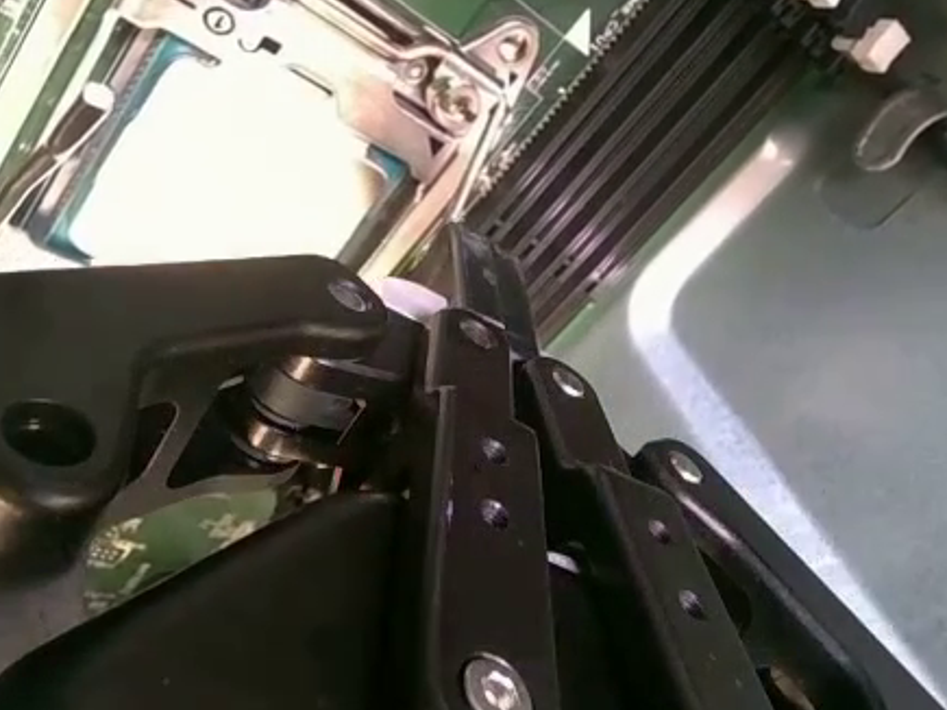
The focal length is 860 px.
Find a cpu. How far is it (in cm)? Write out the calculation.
Position in the image: (234, 160)
Opposite edges: (105, 160), (366, 160)
Apparent size = 366 - 105 = 261 px
Physical size ≈ 4.1 cm
Distance = focal length × physical size / apparent size = 860 × 4.1 / 261 = 13.5 cm
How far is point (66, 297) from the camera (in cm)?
8.2
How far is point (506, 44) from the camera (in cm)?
14.7
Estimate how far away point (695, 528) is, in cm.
10.7
